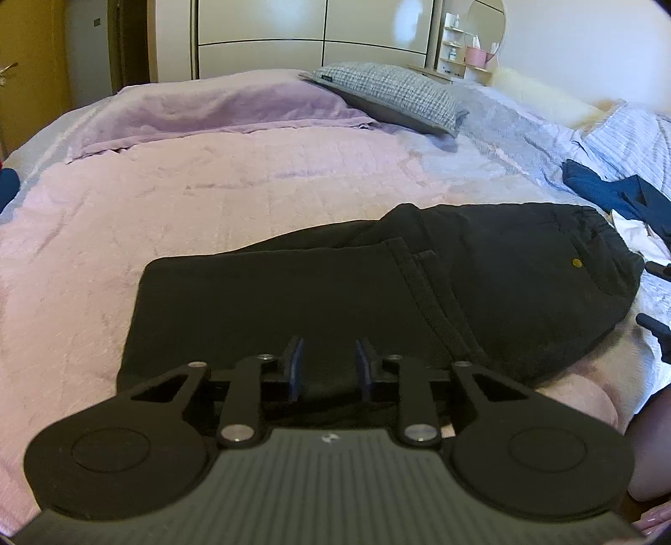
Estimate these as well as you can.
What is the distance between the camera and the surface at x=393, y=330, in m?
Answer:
0.223 m.
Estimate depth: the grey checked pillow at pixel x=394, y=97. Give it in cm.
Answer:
64.8 cm.
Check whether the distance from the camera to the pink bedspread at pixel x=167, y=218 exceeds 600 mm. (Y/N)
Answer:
N.
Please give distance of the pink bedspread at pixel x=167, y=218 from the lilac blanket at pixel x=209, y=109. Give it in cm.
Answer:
37.9 cm.
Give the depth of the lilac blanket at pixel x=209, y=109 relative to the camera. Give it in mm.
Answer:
595 mm.
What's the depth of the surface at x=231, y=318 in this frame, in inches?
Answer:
8.4 in.
